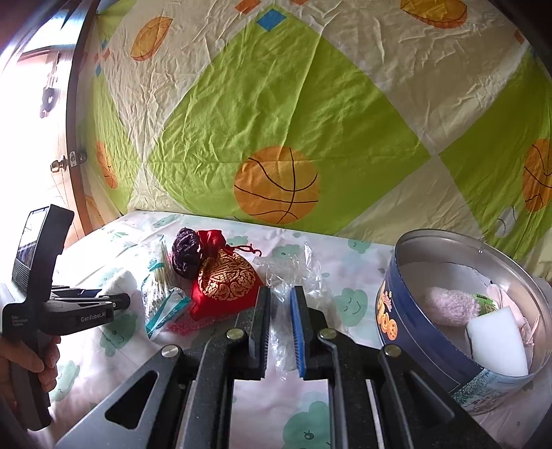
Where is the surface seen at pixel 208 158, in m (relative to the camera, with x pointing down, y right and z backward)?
(-0.142, -0.124, -0.345)

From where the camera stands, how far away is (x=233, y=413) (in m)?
0.120

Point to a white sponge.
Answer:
(496, 342)

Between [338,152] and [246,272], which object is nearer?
[246,272]

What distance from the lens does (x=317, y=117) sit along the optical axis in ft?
0.860

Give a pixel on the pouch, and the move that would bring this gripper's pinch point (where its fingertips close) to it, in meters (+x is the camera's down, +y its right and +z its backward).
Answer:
(224,279), offset (0.005, -0.054, -0.072)

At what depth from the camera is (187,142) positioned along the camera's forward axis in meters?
0.342

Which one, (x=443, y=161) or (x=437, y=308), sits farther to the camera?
(x=443, y=161)

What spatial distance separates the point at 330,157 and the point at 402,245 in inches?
6.30

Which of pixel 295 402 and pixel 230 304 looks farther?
pixel 230 304

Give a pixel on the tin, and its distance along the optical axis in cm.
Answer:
(407, 311), 14.3 cm

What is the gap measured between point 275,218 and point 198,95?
0.887 feet

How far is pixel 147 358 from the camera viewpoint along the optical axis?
0.154m

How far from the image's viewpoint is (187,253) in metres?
0.209

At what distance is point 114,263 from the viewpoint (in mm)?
288

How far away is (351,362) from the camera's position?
61mm

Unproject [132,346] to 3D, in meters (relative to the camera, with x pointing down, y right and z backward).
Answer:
(0.114, -0.153, -0.162)

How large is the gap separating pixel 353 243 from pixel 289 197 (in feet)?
0.443

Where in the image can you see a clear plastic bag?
[293,273]

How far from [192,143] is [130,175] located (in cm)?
25.3

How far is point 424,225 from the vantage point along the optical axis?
1.027 feet
